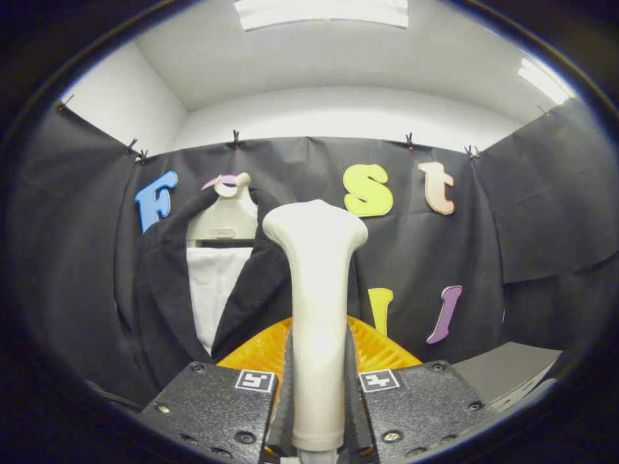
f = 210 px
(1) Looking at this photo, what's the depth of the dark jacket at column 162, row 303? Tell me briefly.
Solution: About 22.6cm from the camera.
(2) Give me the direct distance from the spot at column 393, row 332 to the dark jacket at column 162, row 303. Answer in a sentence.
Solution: It's about 71.3cm.
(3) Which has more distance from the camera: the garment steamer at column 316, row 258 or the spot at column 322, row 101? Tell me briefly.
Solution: The spot at column 322, row 101, by depth.
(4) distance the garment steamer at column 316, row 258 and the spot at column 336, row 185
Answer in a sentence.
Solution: That's roughly 67.7cm.
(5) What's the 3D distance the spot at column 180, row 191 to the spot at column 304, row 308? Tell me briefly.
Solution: ~86.3cm
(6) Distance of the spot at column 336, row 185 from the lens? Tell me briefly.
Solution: Around 76.8cm.
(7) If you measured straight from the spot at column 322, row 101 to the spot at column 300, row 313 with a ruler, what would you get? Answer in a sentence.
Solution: That's roughly 161.0cm.
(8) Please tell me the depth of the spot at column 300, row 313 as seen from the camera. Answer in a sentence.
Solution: It's 11.6cm away.
